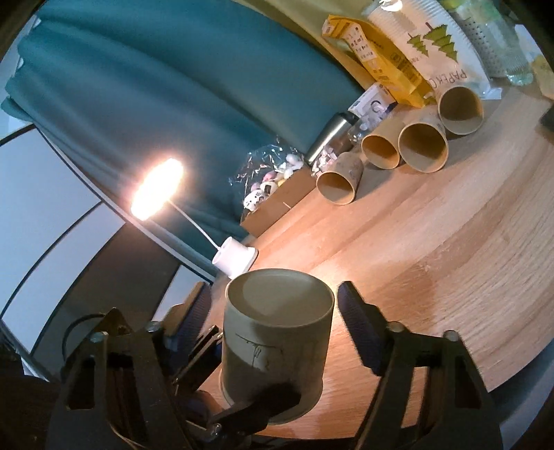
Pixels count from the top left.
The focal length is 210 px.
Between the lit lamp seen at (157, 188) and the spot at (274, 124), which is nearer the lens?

The lit lamp seen at (157, 188).

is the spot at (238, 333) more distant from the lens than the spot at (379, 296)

no

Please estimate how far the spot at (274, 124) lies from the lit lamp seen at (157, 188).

It's about 33.4 centimetres.

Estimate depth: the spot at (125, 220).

I'd say 59.6 centimetres.

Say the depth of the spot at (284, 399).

The camera is 7.9 centimetres from the spot at (284, 399).

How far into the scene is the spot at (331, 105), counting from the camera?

The camera is 47.1 centimetres from the spot at (331, 105).

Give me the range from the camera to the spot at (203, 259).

The depth is 74.4 centimetres.

